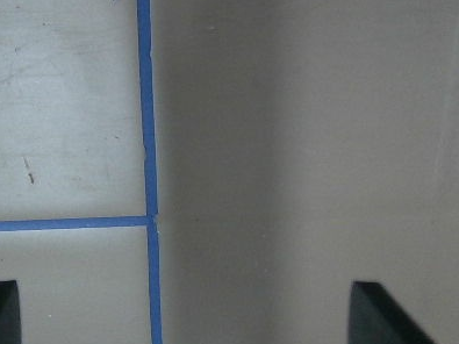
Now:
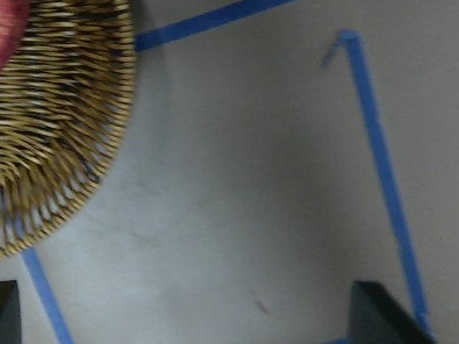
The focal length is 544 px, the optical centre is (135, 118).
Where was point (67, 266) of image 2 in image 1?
out of view
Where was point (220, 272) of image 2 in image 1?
[4, 144]
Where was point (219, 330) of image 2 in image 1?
out of view
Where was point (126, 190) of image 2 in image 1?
out of view
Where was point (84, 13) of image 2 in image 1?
out of view
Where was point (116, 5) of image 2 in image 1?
out of view
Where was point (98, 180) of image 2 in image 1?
out of view
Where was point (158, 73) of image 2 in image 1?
out of view
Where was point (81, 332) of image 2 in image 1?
out of view
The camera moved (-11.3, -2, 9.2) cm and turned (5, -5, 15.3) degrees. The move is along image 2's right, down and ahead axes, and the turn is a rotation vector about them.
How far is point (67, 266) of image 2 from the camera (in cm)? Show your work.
Match in image 1: out of view, so can't triangulate
Depth ≈ 36.7 cm
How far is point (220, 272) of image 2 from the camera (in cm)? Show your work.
Match in image 1: (4, 144)
Lens distortion: small
Without the rotation = (4, 144) rotated by (-5, 5, -15.3) degrees = (69, 218)
Parallax in x = 69 − 220 = -151 px
Pixels from centre = 69 − 135 = -66 px
Depth = (focal length × move right − pixels from centre × move ahead) ÷ parallax = (544 × (-11.3) − (-66) × 9.2) ÷ (-151) = (-6147.2 − (-607.2)) ÷ (-151) = -5540 ÷ (-151) = 36.7 cm
